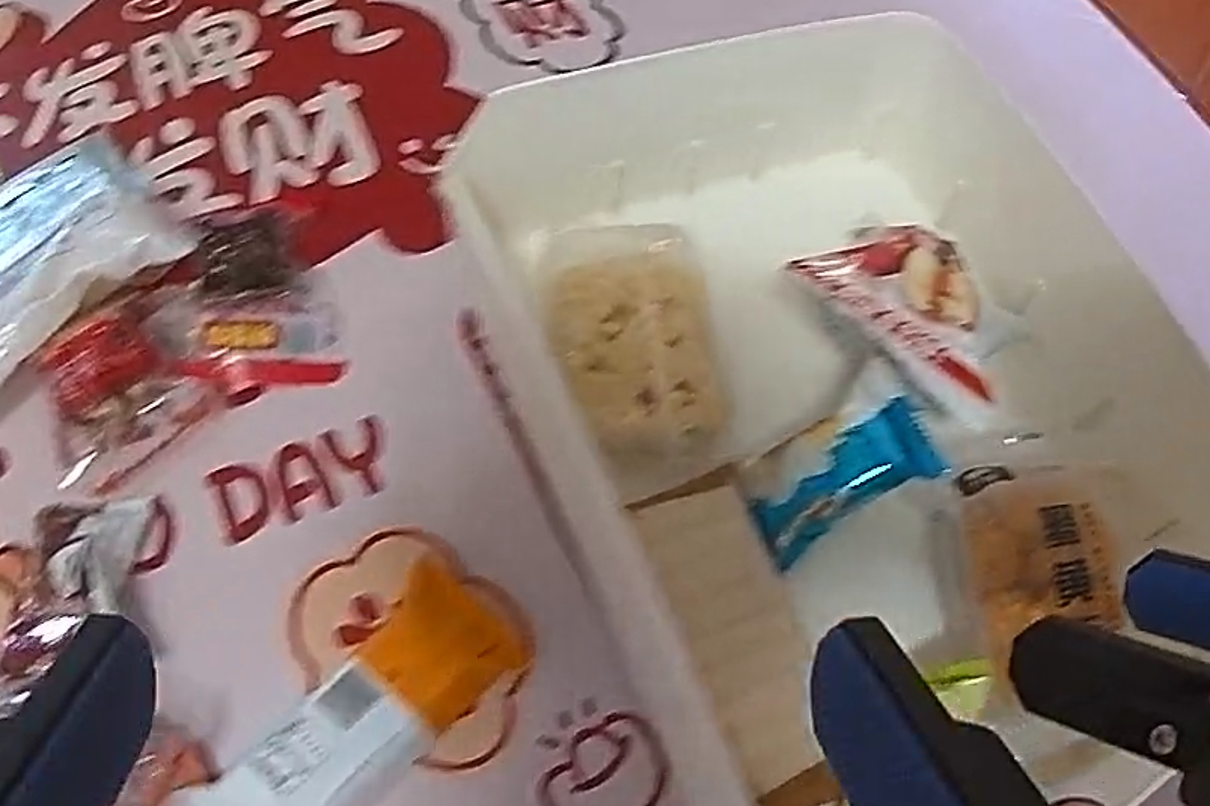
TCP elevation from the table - 19 cm
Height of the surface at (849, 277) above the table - 6 cm
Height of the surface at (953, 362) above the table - 6 cm
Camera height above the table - 32 cm
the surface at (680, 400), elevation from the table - 3 cm
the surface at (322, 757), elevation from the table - 2 cm
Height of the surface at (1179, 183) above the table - 0 cm
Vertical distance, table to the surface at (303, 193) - 0 cm
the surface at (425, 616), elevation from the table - 2 cm
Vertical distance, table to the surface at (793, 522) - 2 cm
